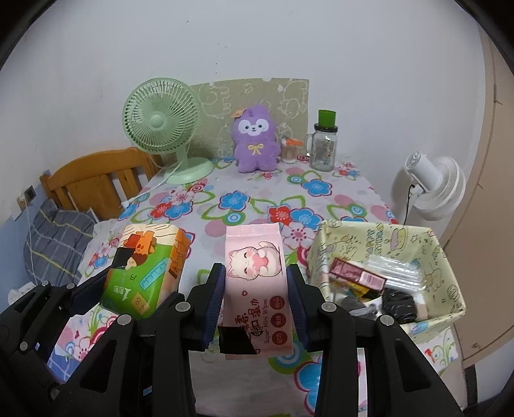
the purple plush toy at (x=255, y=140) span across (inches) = 5.1
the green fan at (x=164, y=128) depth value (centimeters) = 41.3
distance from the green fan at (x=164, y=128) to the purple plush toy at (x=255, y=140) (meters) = 0.259
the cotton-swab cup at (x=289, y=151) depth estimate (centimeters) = 59.7
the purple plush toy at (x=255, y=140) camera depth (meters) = 0.541
